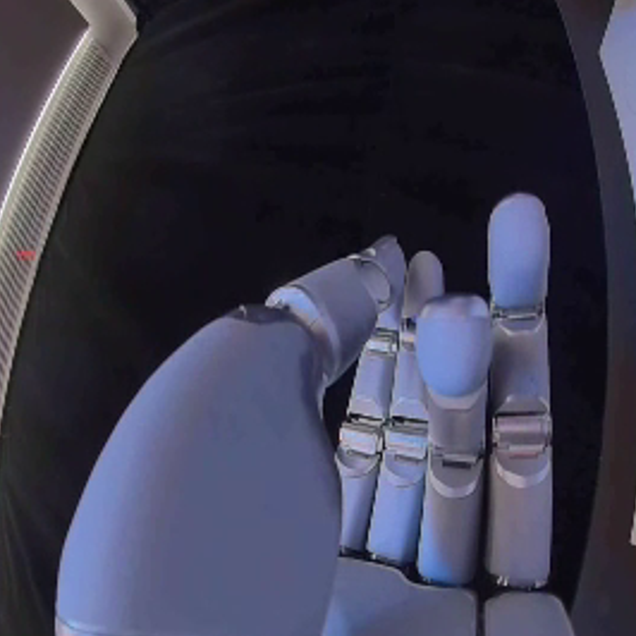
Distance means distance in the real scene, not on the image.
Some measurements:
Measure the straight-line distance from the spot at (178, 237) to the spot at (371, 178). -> 0.511 metres
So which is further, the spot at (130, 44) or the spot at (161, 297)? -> the spot at (130, 44)
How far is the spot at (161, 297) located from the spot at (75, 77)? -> 1.148 metres
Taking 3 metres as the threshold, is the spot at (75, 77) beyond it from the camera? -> nope
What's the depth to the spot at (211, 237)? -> 0.780 metres
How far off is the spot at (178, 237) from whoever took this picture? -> 0.819 metres
